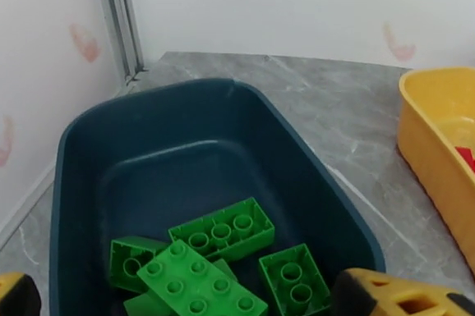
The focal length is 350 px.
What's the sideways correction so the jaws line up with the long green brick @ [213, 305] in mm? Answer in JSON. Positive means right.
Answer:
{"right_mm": 10}
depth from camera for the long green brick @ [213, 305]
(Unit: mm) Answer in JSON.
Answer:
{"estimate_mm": 144}
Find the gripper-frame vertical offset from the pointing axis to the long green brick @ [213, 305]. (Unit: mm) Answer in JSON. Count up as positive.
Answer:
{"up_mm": -57}
